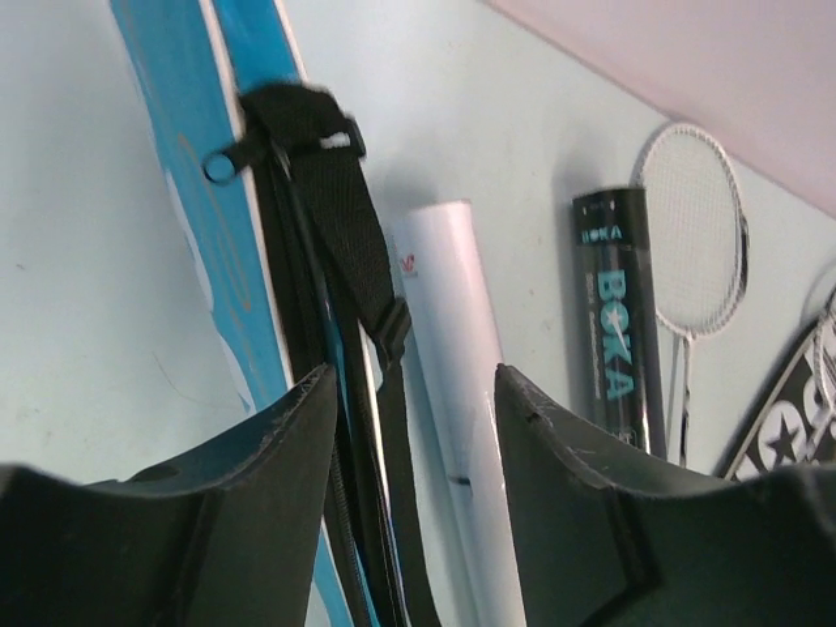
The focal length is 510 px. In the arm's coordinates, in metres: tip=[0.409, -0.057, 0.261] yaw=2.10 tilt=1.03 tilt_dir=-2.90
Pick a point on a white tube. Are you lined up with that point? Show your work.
White tube: pixel (446, 288)
Going straight down, the gripper lands at: (273, 367)
Error right in the image ≈ 0.114 m
Error up in the image ≈ 0.058 m
Image right, in the arm's axes = (cos(yaw), sin(yaw)) = (cos(2.10), sin(2.10)) = (-0.505, 0.863)
Image up, in the arm's axes = (-sin(yaw), cos(yaw)) = (-0.863, -0.505)
Move = error right × image right + error up × image up = 0.114 × (-0.505, 0.863) + 0.058 × (-0.863, -0.505) = (-0.108, 0.069) m
Target = tip + move = (0.409, -0.057) + (-0.108, 0.069) = (0.301, 0.012) m
Distance to move = √((-0.108)² + 0.069²) = 0.128 m
Lined up (within 0.02 m)? 0.128 ≥ 0.02, so no
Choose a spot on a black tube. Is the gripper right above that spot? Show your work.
Black tube: pixel (610, 216)
Going straight down, the gripper lands at: (273, 367)
Error right in the image ≈ 0.281 m
Error up in the image ≈ 0.132 m
Image right, in the arm's axes = (cos(yaw), sin(yaw)) = (cos(2.10), sin(2.10)) = (-0.505, 0.863)
Image up, in the arm's axes = (-sin(yaw), cos(yaw)) = (-0.863, -0.505)
Move = error right × image right + error up × image up = 0.281 × (-0.505, 0.863) + 0.132 × (-0.863, -0.505) = (-0.256, 0.176) m
Target = tip + move = (0.409, -0.057) + (-0.256, 0.176) = (0.153, 0.119) m
Distance to move = √((-0.256)² + 0.176²) = 0.311 m
Lined up (within 0.02 m)? 0.311 ≥ 0.02, so no
